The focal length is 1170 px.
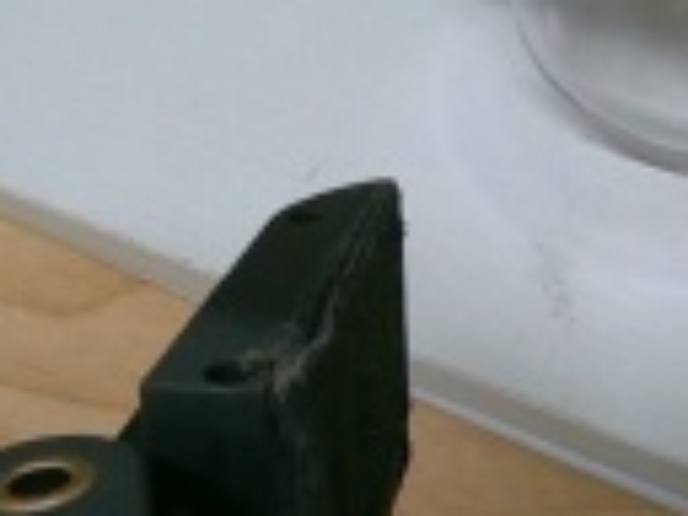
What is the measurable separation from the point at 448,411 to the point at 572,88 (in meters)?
0.053

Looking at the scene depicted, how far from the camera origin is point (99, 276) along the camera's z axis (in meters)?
0.218

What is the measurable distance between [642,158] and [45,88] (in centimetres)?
11.0

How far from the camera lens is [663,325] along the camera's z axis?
0.165 meters

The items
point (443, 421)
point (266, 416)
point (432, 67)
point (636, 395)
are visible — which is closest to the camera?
point (266, 416)

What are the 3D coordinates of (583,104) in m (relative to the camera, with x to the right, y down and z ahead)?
(0.038, -0.024, 0.181)

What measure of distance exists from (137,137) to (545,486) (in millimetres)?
94

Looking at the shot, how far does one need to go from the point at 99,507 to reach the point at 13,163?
15.6 cm

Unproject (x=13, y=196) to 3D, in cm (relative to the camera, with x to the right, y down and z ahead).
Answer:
(-5.3, -1.1, 21.3)

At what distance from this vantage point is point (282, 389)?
0.075 metres

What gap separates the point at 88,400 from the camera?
0.659 ft

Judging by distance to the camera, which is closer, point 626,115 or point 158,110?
point 626,115

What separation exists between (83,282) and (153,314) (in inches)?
0.63

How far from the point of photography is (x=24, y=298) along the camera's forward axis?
21.9cm

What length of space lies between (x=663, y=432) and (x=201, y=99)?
10.6 cm

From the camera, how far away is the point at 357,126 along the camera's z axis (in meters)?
0.204

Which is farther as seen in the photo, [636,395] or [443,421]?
[443,421]

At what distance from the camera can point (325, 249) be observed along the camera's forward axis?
3.61 inches

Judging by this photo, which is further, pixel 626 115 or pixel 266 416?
pixel 626 115

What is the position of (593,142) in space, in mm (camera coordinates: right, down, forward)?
(41, -19, 189)

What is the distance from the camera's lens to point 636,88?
0.170 metres

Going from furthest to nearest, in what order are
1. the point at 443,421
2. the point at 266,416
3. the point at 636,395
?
the point at 443,421
the point at 636,395
the point at 266,416

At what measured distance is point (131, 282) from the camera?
8.49 inches
